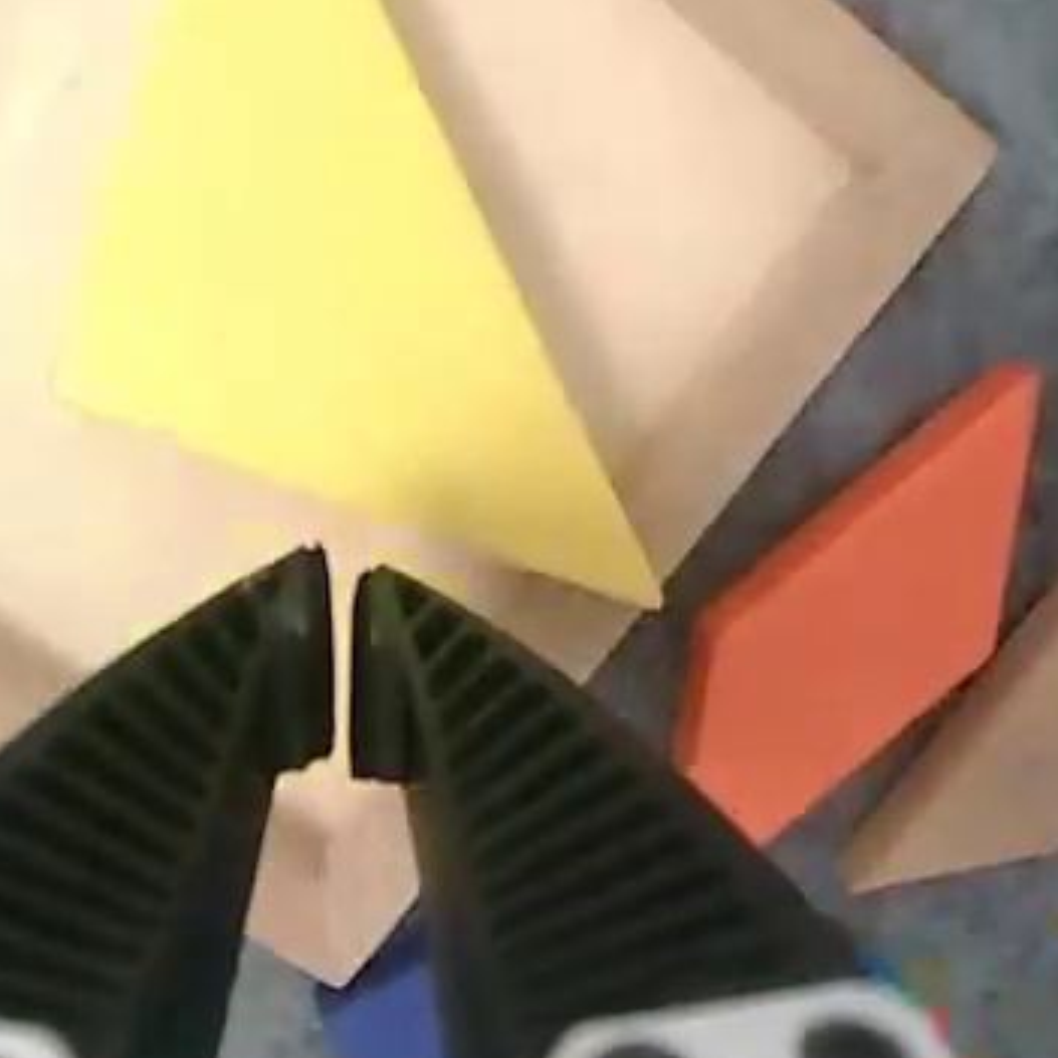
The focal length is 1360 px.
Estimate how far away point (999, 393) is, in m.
0.154
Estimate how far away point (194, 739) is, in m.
0.100
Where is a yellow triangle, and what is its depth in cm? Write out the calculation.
Position in the image: (302, 305)
Edges: (62, 374), (465, 182)
Span in pixels = √((465 - 62)² + (374 - 182)²) = 446 px
True span ≈ 4.6 cm
Depth = focal length · true span / span in pixels = 1360 · 4.6 / 446 = 14.0 cm
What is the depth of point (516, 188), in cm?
15.0
